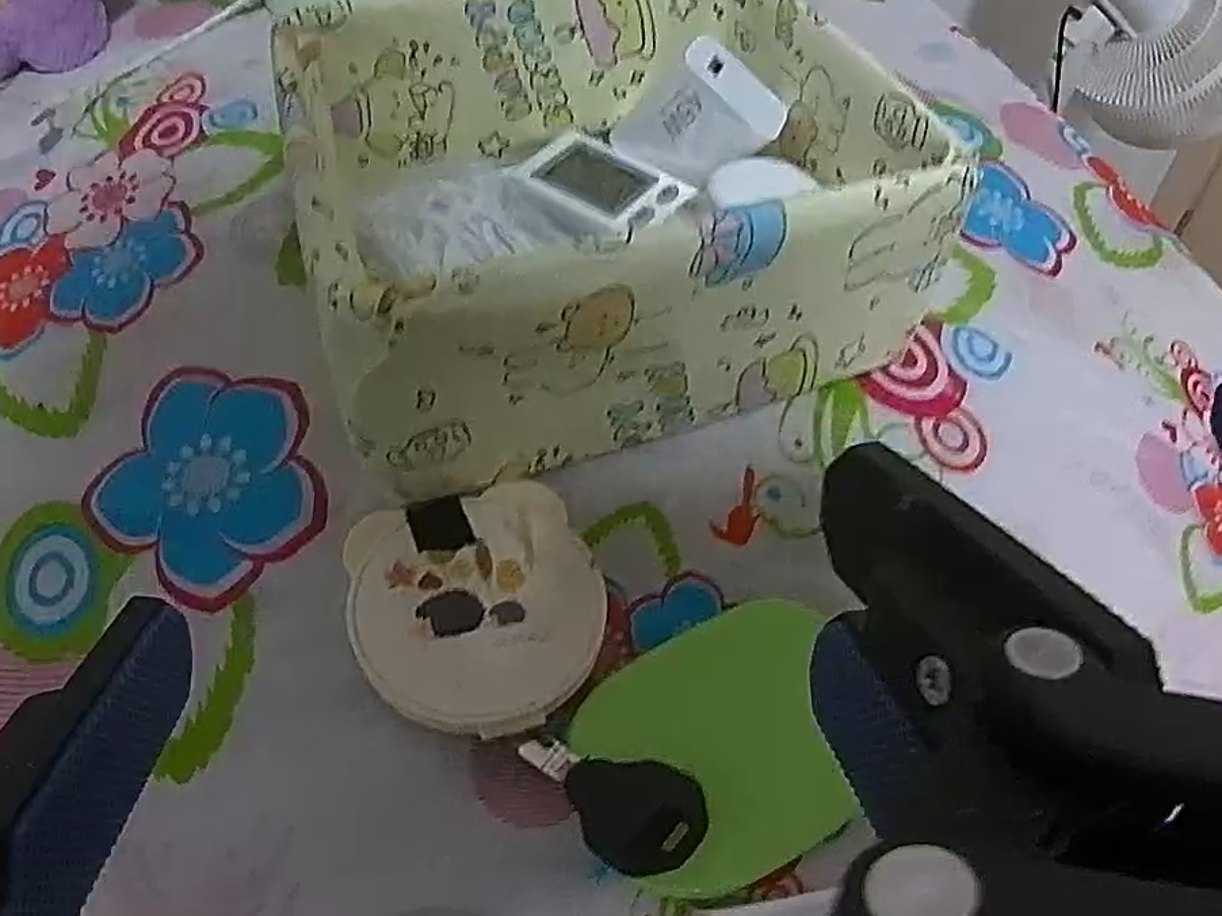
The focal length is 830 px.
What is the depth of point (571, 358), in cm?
21.4
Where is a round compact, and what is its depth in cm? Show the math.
Pixel: (473, 637)
Edge pixels: (353, 645), (603, 586)
Size in pixels = √((603 - 353)² + (645 - 586)²) = 257 px
Actual size ≈ 7.4 cm
Distance from the camera = focal length · actual size / size in pixels = 830 · 7.4 / 257 = 23.9 cm
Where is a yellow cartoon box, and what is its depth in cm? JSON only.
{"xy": [549, 355], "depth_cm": 21.0}
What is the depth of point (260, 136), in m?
0.391
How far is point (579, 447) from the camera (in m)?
0.257
